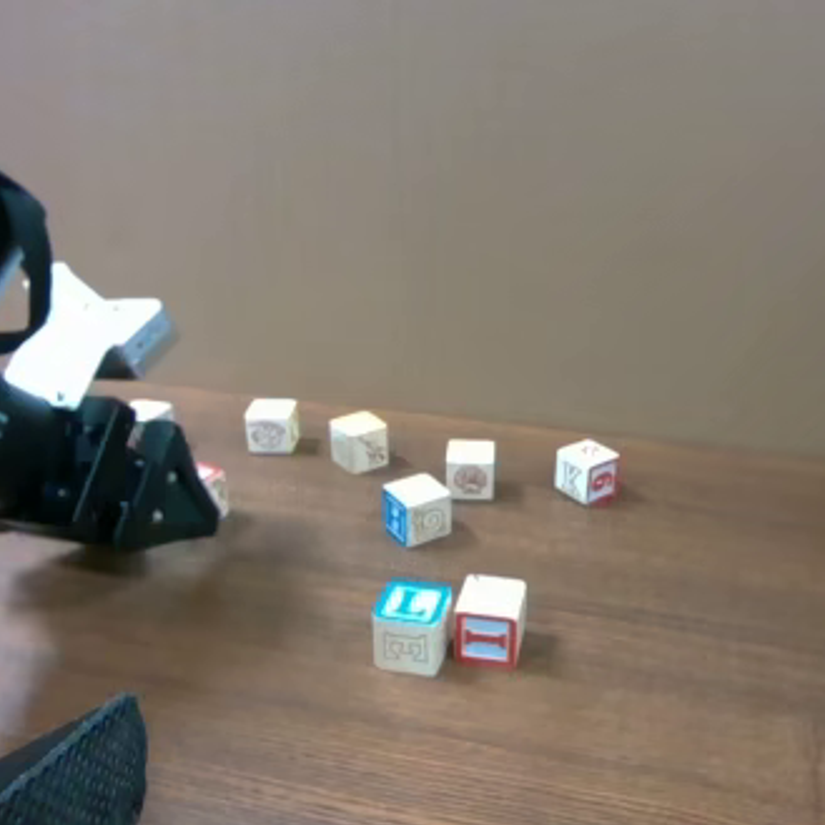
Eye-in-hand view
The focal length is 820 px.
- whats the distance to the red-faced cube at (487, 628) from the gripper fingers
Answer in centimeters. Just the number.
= 28.8
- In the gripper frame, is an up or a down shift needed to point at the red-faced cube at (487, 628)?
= down
